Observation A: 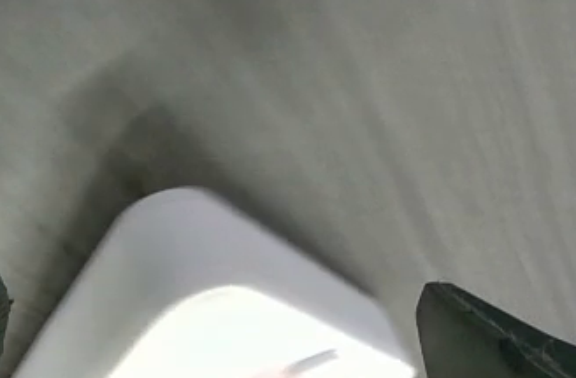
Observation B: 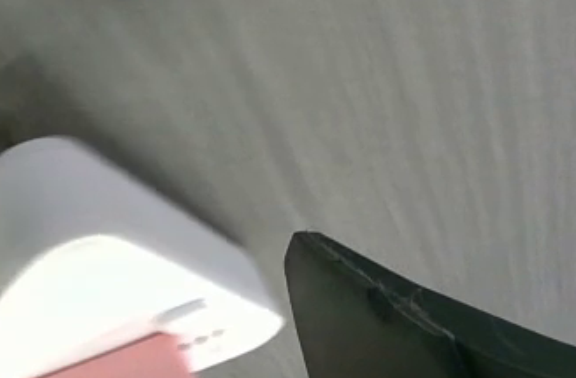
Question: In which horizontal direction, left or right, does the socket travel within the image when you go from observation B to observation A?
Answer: Right.

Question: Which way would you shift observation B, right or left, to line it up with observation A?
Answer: Right.

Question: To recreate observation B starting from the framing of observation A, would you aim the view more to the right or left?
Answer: Right.

